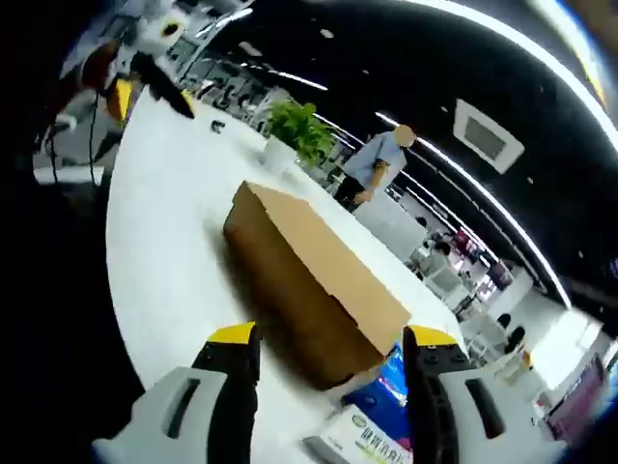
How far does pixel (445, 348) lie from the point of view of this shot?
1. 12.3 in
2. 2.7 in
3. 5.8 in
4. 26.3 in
2

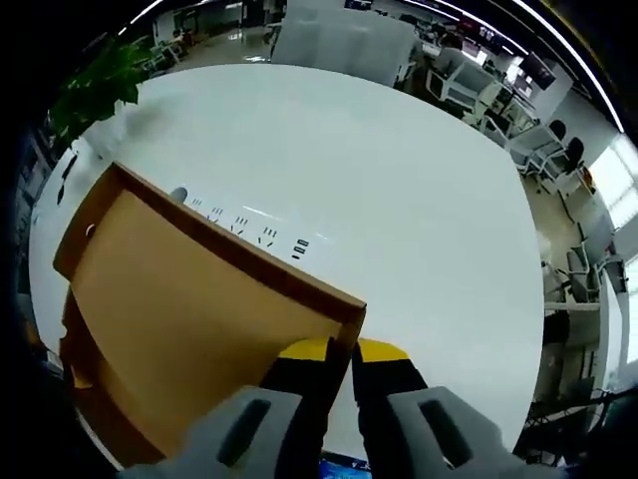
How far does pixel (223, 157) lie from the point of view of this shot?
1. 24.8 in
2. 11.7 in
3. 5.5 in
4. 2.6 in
2

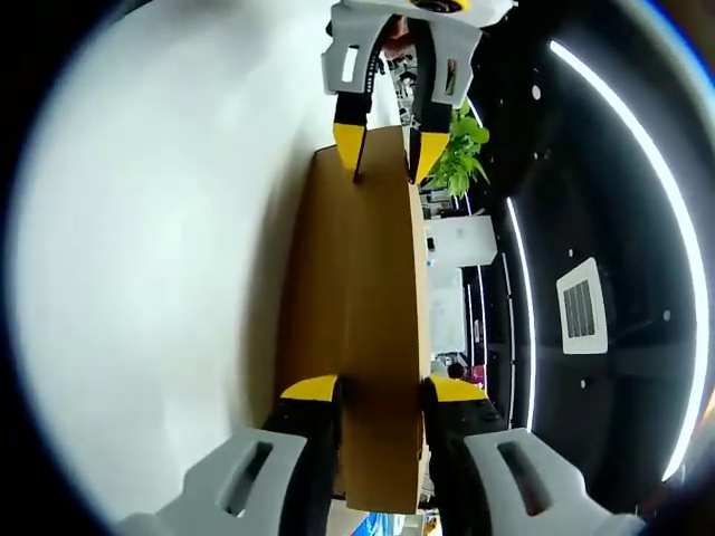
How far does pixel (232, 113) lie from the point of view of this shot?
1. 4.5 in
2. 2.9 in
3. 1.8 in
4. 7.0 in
1

